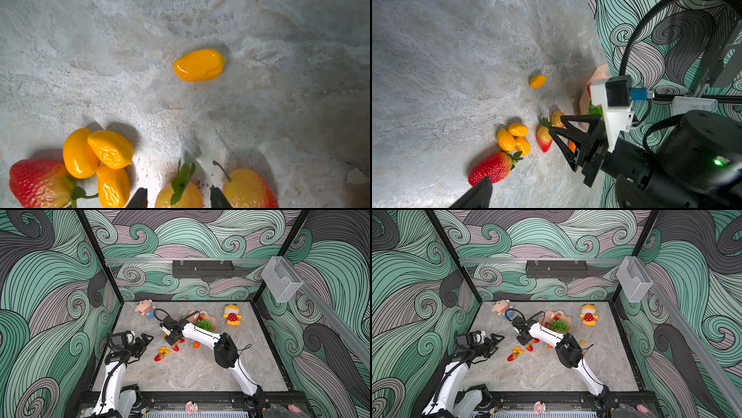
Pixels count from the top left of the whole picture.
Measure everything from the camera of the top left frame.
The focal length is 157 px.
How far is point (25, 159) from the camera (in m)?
0.152
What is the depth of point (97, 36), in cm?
13.9
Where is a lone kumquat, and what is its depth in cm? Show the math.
Position in the image: (199, 65)
Edges: (173, 66), (225, 63)
Apparent size = sqrt((225 - 173)**2 + (66 - 63)**2) = 52 px
Physical size ~ 3.9 cm
Depth = focal length * physical size / apparent size = 157 * 3.9 / 52 = 11.8 cm
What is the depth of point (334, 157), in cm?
14.1
